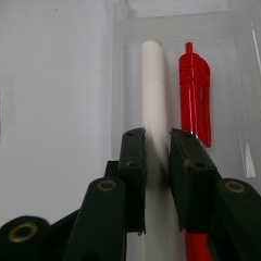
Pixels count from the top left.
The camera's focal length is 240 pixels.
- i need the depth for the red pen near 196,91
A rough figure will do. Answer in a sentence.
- Judging by eye, the red pen near 196,91 is 120 mm from the camera.
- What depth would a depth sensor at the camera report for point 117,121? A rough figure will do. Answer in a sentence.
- Looking through the camera, point 117,121 is about 131 mm away.
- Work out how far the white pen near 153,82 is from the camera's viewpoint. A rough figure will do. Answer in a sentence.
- Along the camera's viewing axis, the white pen near 153,82 is 106 mm out.
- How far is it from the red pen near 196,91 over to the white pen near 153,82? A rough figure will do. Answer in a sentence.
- In the real scene, the red pen near 196,91 and the white pen near 153,82 are separated by 27 mm, point to point.
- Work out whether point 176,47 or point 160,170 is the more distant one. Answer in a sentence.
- Of point 176,47 and point 160,170, the one farther from the camera is point 176,47.
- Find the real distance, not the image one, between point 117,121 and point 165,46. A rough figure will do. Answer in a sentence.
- In the real scene, point 117,121 and point 165,46 are separated by 55 mm, point to point.
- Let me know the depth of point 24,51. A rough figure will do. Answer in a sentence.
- Point 24,51 sits 153 mm from the camera.
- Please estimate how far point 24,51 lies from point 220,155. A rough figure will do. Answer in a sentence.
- The Euclidean distance from point 24,51 to point 220,155 measures 135 mm.
